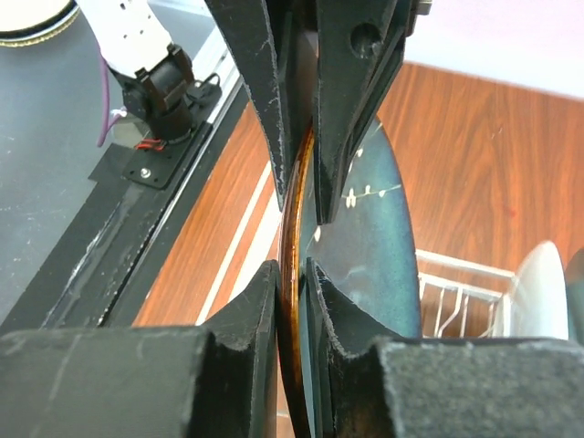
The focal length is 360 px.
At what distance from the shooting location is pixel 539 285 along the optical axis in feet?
0.706

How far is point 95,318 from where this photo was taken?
431mm

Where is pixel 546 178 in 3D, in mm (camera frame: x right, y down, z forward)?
(343, -64, 493)

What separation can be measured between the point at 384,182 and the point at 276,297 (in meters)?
0.121

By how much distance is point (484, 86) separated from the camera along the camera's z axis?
57.0 centimetres

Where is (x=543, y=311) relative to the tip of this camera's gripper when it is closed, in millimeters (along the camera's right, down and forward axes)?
(139, 31, 51)

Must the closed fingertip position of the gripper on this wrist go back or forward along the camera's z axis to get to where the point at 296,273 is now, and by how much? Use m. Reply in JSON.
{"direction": "back", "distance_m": 0.043}

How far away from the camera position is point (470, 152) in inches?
20.28

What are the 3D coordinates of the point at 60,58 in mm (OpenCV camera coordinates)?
(-418, -290, 620)

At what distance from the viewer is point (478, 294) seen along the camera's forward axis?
1.367ft

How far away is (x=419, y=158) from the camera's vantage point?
0.515 m

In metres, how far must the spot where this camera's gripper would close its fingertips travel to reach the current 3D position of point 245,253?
0.321

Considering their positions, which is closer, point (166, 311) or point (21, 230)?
point (166, 311)

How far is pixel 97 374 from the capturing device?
0.031 meters

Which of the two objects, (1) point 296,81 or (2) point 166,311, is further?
(2) point 166,311

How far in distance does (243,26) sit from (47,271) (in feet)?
1.582

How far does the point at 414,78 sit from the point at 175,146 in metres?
0.393

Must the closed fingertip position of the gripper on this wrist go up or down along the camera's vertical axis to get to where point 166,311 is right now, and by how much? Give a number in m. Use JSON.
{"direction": "down", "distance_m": 0.088}

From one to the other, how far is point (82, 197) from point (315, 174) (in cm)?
48.0

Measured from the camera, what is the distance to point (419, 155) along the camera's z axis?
517 millimetres

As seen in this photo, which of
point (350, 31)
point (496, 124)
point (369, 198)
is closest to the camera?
point (350, 31)

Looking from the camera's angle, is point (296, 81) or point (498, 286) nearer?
point (296, 81)

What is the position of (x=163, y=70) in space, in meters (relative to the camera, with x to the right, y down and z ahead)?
(-0.158, -0.180, 0.416)

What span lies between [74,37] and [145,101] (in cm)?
35.9

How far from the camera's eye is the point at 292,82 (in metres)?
0.121

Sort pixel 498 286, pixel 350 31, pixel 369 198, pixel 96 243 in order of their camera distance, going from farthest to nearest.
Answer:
pixel 96 243 → pixel 498 286 → pixel 369 198 → pixel 350 31

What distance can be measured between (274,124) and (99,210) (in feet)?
1.482
